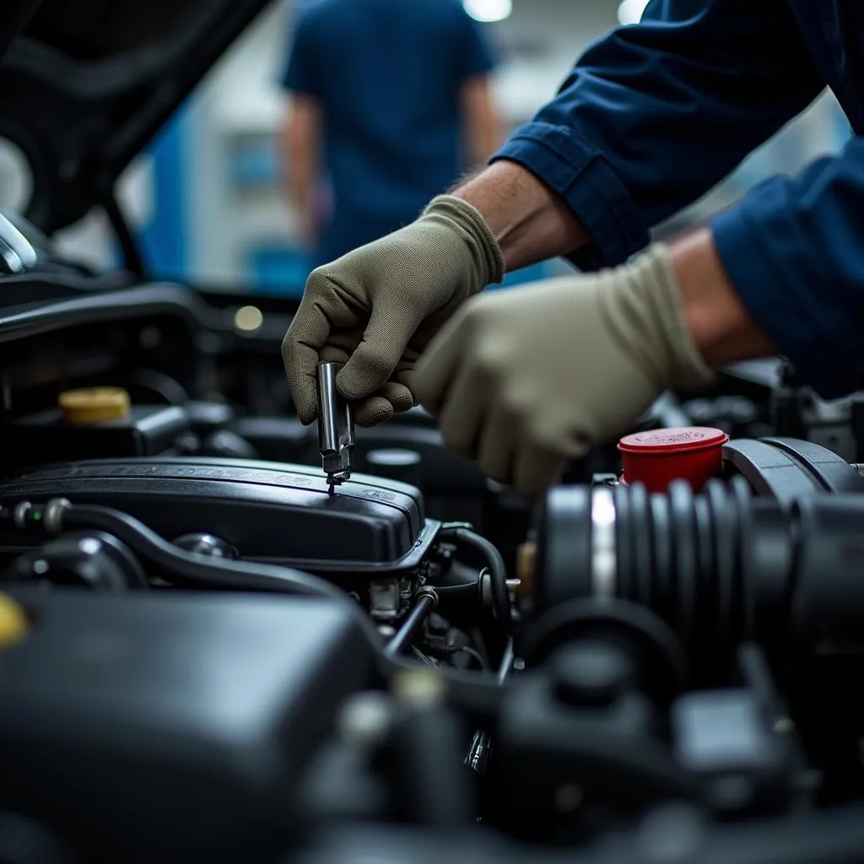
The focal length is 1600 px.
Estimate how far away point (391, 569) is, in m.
1.114
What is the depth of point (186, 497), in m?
1.146
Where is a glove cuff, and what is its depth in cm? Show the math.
Location: (667, 319)
Endpoints: (645, 253), (691, 386)
Size in pixels = sqrt((691 - 645)**2 + (386 - 253)**2) = 141 px
True size ~ 9.1 cm
Depth = focal length * true size / size in pixels = 1600 * 9.1 / 141 = 103.3 cm
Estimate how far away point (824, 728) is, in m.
0.977
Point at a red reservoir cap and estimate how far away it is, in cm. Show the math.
Location: (673, 456)
Endpoints: (623, 461), (722, 451)
Size in pixels = sqrt((722 - 623)**2 + (461 - 451)**2) = 100 px
True size ~ 7.2 cm
Depth = focal length * true size / size in pixels = 1600 * 7.2 / 100 = 115.2 cm
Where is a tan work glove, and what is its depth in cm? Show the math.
Location: (557, 367)
Endpoints: (440, 422), (682, 310)
Size in pixels = sqrt((682 - 440)**2 + (422 - 310)**2) = 267 px
True size ~ 17.2 cm
Depth = focal length * true size / size in pixels = 1600 * 17.2 / 267 = 103.1 cm
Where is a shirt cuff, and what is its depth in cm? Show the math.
Location: (779, 304)
Endpoints: (718, 216), (840, 396)
Size in pixels = sqrt((840 - 718)**2 + (396 - 216)**2) = 217 px
True size ~ 14.0 cm
Depth = focal length * true size / size in pixels = 1600 * 14.0 / 217 = 103.2 cm
